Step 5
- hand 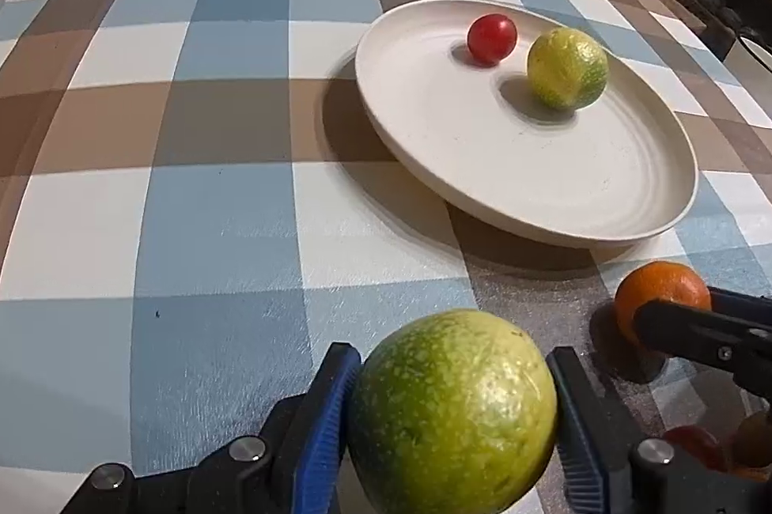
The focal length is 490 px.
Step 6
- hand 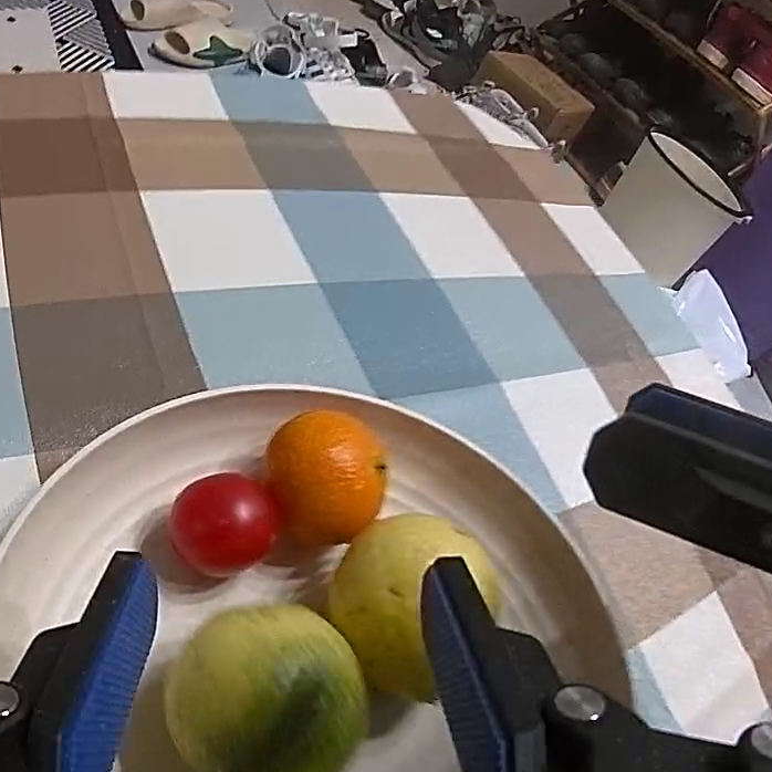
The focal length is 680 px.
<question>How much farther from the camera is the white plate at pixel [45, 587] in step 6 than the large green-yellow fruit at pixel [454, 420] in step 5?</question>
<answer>0.082 m</answer>
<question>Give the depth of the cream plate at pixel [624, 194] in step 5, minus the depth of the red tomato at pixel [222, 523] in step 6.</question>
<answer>0.074 m</answer>
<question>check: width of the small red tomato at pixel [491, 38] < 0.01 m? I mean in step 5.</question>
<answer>no</answer>
